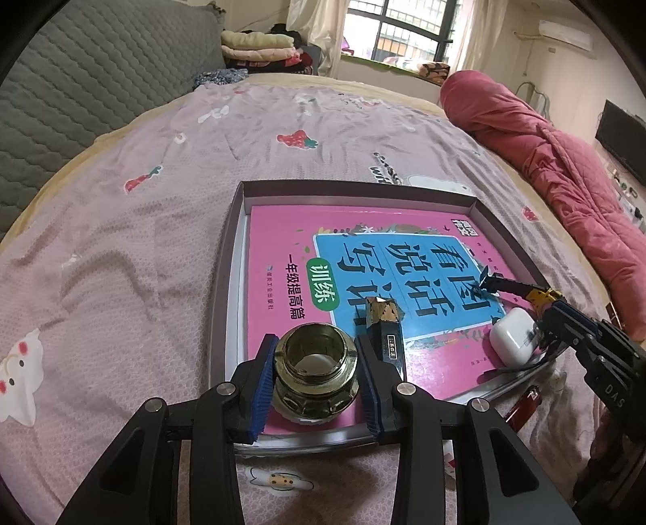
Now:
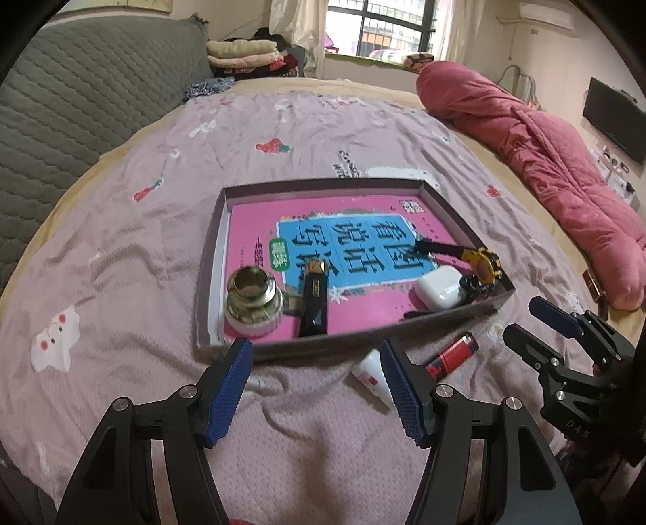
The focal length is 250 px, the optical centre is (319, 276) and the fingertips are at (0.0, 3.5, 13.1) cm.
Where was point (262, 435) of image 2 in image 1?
out of view
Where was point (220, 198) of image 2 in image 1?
[237, 195]
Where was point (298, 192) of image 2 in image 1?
[335, 196]
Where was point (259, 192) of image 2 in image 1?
[286, 193]
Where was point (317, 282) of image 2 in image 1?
[393, 337]
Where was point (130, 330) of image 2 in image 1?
[107, 380]
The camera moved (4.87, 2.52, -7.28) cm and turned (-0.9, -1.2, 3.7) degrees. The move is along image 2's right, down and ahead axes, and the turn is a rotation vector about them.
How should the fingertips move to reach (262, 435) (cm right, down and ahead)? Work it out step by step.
Same point in image 1: out of view, so can't triangulate
Estimated depth ≈ 15.0 cm
Right of the camera ≈ -4.1 cm
Down from the camera ≈ 11.4 cm
From the fingertips = (right, down, depth) − fingertips = (-4.1, 11.4, 15.0) − (0.0, 3.5, 13.1) = (-4.1, 7.9, 1.9) cm
Between the fingers? no
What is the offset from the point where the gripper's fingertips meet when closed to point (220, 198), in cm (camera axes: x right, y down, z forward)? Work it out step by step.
Same point in image 1: (237, 195)
Lens distortion: too large to triangulate
Estimated depth ≈ 28.6 cm
Right of the camera ≈ -12.4 cm
Down from the camera ≈ -9.9 cm
From the fingertips = (right, down, depth) − fingertips = (-12.4, -9.9, 28.6) − (0.0, 3.5, 13.1) = (-12.4, -13.4, 15.5) cm
Between the fingers? no
